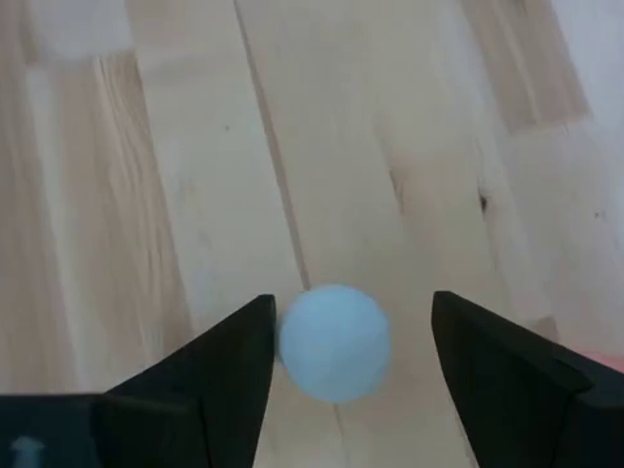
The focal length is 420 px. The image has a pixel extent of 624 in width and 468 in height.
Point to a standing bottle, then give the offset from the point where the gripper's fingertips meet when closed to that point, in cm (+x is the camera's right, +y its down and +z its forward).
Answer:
(334, 341), offset (-0.5, 0.4, -1.5)

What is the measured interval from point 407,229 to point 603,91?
106 mm

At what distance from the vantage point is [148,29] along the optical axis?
174 mm

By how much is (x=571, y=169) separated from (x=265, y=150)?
0.125 m

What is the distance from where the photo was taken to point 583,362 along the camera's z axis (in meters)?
0.066

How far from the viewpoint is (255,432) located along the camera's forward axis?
8.5 cm

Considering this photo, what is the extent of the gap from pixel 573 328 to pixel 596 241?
36 mm

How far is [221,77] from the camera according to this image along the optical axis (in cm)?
17.2

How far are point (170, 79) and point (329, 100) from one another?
0.065 m

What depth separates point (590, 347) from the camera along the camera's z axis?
6.28 inches

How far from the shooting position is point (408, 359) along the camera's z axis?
0.513 feet

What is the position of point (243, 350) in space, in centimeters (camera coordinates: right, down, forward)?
(-1.2, 2.1, 7.6)

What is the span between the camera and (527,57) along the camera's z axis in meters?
0.178

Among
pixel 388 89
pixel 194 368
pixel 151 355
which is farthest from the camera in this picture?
pixel 388 89

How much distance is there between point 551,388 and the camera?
0.194ft

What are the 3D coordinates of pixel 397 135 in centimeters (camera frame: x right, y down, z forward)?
(3.4, -4.0, 17.1)

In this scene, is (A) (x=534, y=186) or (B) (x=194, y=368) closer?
(B) (x=194, y=368)

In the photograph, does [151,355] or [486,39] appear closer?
[151,355]
